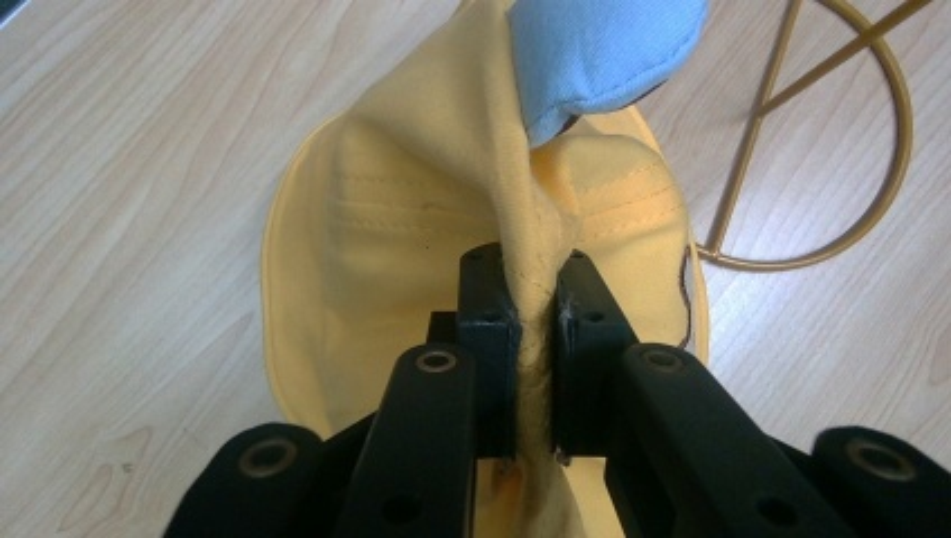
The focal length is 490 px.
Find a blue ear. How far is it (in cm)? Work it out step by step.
Pixel: (599, 48)
Edge pixels: (516, 73), (671, 73)
Span in the image = 671 - 516 = 155 px
True span ≈ 2.7 cm
Depth = focal length * true span / span in the image = 490 * 2.7 / 155 = 8.5 cm
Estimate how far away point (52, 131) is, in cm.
24.5
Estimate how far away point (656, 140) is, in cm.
24.7
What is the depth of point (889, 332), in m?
0.242
